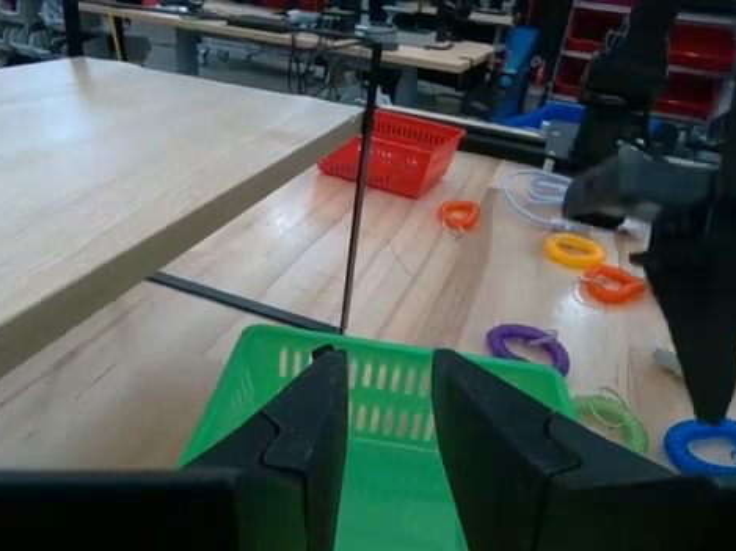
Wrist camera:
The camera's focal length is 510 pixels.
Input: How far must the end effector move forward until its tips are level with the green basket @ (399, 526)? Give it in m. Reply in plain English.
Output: Still 0.085 m.
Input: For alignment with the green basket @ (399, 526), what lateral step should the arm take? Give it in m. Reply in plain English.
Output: From here, 0.014 m to the right.
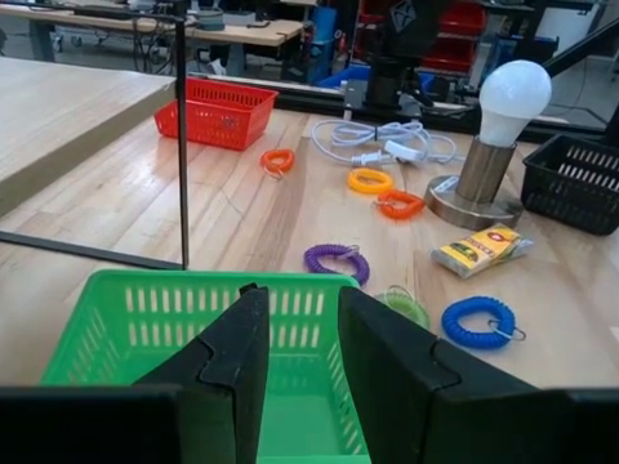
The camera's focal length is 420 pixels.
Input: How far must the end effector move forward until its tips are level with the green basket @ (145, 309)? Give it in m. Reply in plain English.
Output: Still 0.122 m.
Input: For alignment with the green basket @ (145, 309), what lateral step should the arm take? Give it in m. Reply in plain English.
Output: From here, 0.084 m to the left.
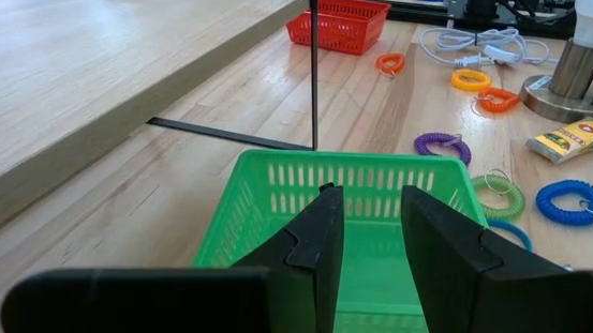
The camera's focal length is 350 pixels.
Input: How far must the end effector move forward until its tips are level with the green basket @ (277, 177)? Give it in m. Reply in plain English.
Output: Still 0.129 m.
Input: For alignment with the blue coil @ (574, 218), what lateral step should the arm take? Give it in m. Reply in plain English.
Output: From here, 0.170 m to the right.
